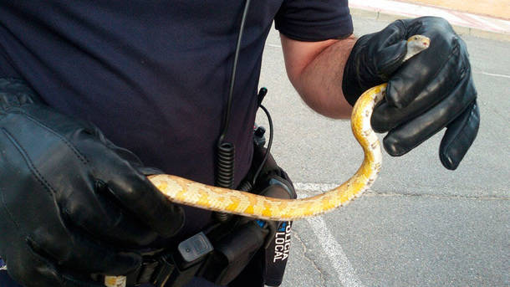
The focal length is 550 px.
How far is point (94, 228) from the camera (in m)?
0.47
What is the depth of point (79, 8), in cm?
51.7
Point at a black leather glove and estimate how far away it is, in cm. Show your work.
Pixel: (418, 87)
Edges: (376, 33), (466, 151)
Size in pixels = sqrt((466 - 376)^2 + (151 - 33)^2) = 148 px
Real size: about 15.0 cm
Depth = focal length * real size / size in pixels = 550 * 15.0 / 148 = 55.7 cm
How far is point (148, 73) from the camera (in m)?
0.55
